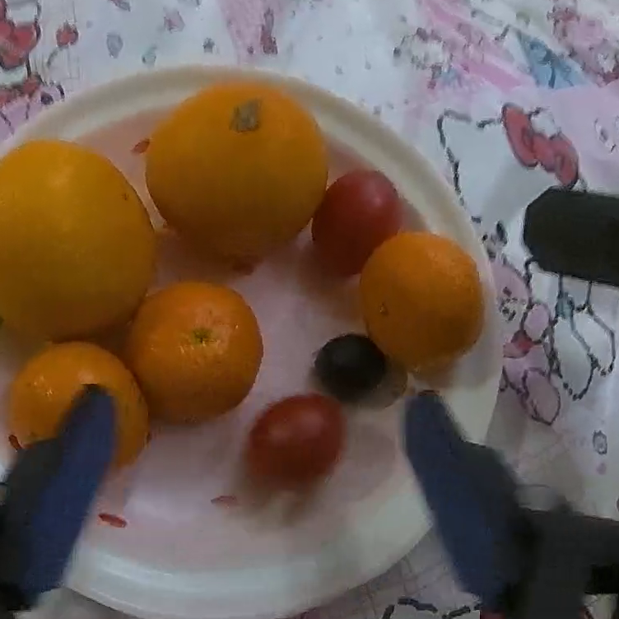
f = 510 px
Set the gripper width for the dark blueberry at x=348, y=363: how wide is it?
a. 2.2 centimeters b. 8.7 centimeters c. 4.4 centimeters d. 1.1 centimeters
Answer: a
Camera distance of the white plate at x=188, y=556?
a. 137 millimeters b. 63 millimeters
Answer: a
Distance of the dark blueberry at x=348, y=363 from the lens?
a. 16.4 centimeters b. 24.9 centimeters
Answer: a
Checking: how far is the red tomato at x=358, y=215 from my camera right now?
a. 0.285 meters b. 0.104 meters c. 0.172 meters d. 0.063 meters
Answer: c
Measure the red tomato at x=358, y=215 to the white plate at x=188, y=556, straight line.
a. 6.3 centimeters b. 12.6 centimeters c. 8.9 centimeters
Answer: b
